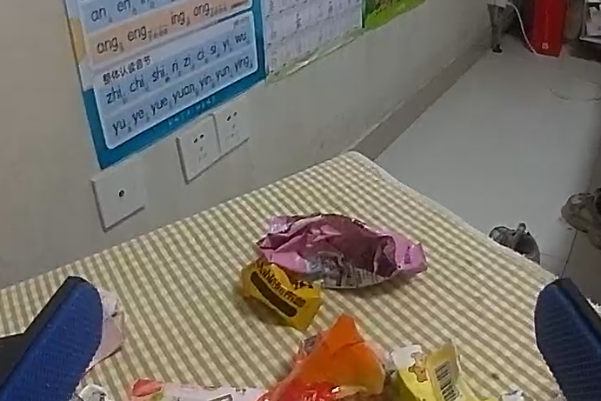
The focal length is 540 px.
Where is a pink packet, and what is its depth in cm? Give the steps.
Location: (334, 250)
Endpoints: (268, 229), (409, 275)
Size in the image = √((409 − 268)² + (275 − 229)²) = 148 px
True size ≈ 12.2 cm
Depth = focal length × true size / size in the image = 540 × 12.2 / 148 = 44.5 cm
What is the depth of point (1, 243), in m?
0.614
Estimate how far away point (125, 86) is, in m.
0.748
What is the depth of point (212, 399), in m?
0.300
